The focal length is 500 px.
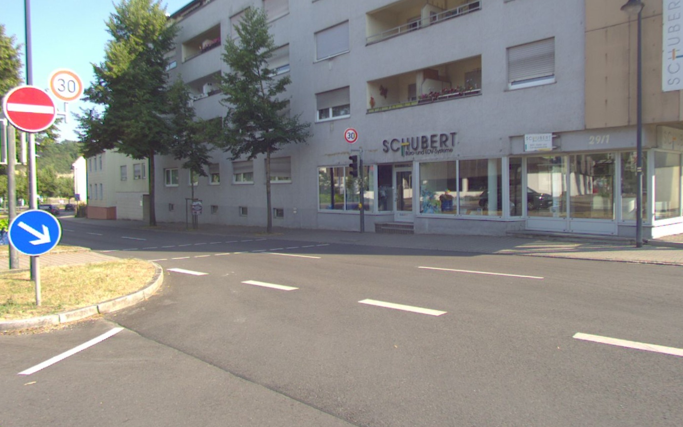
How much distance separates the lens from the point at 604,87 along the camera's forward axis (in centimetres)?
1345

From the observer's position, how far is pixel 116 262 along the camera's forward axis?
12.4 meters

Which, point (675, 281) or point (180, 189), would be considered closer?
point (675, 281)

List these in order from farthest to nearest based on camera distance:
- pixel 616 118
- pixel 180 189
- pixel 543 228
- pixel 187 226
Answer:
pixel 180 189 → pixel 187 226 → pixel 543 228 → pixel 616 118

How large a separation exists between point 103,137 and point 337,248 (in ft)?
65.4

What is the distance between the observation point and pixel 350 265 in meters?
11.7

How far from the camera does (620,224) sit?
14.1 meters

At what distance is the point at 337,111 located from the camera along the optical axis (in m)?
22.8

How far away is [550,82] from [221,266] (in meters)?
10.8

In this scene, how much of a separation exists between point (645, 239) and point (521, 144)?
14.7ft

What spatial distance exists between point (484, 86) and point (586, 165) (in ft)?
20.5

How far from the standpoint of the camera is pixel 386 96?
2135cm

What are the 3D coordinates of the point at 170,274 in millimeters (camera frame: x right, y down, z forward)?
(-3604, 1240, 10551)

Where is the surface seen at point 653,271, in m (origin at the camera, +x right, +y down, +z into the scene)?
(6.14, 1.11, 9.90)

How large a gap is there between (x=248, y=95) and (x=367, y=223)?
287 inches

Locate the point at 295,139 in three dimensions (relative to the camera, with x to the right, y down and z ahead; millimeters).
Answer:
(-2079, -3242, 22188)

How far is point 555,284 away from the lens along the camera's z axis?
849 centimetres

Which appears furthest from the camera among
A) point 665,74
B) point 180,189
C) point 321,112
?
point 180,189

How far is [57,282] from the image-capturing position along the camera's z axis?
9.06 m

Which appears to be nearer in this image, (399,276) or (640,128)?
(399,276)

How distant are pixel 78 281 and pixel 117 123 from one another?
907 inches

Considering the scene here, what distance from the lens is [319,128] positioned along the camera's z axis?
23.0 metres
